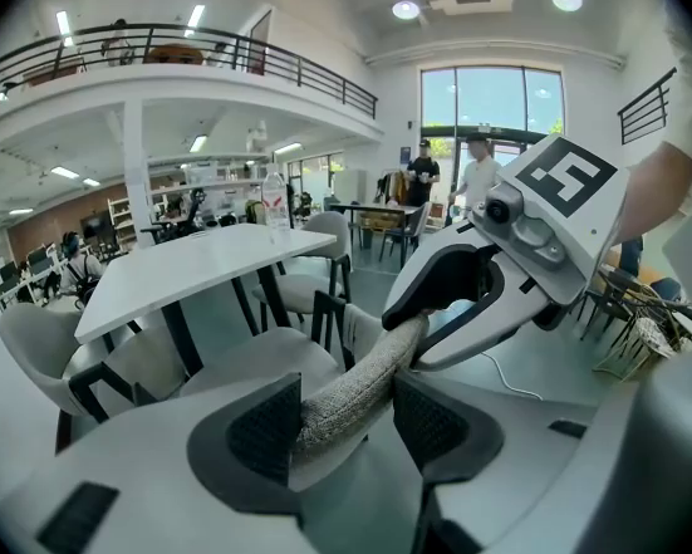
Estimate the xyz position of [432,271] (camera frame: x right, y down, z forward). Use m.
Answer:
(0.074, -0.004, 0.154)

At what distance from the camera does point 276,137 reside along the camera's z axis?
4.06m

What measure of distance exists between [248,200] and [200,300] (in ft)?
5.27

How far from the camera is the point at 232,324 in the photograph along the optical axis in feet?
4.37

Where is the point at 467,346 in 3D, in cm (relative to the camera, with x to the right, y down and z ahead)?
(7.6, 4.3, 10.2)

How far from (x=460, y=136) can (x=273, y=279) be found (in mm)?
5450

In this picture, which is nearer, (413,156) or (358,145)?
(413,156)

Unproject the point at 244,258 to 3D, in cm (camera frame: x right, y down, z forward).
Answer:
(-25.6, -4.8, 44.7)

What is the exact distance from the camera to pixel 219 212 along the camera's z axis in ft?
8.06

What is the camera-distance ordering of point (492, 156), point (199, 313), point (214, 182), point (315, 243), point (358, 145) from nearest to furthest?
point (315, 243) → point (199, 313) → point (214, 182) → point (492, 156) → point (358, 145)

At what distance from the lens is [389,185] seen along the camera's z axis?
441.7cm

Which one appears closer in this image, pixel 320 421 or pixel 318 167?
pixel 320 421

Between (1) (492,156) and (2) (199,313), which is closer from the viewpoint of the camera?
(2) (199,313)

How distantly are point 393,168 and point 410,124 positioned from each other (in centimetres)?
125.1

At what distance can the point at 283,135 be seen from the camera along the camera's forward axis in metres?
3.97

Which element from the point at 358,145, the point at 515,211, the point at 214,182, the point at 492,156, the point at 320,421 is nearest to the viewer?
the point at 320,421

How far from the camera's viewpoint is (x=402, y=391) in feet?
0.28

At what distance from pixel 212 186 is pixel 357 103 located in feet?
13.20

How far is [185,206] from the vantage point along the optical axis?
218.8 cm

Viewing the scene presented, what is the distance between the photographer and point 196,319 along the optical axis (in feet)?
4.46

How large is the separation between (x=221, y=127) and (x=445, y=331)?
190.88 inches

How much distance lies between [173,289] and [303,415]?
0.37m

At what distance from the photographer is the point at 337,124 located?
3.35m
